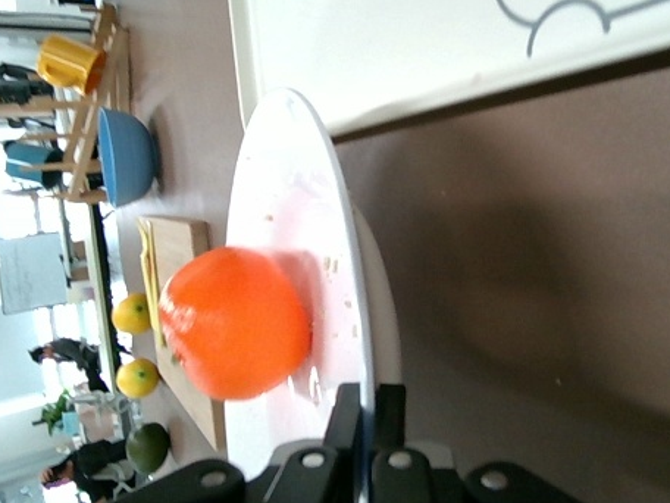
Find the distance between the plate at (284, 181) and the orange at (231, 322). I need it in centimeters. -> 6.4 cm
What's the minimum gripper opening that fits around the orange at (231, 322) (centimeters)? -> 5.6 cm
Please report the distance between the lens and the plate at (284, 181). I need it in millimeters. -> 250 mm
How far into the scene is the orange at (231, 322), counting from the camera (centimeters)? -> 23.7 cm
